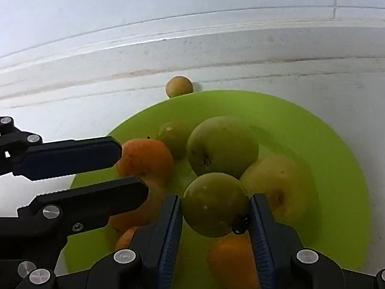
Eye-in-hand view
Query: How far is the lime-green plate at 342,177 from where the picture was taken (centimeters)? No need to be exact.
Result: 19
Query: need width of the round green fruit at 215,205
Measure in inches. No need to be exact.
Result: 1
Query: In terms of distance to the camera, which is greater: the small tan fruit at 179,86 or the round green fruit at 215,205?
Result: small tan fruit
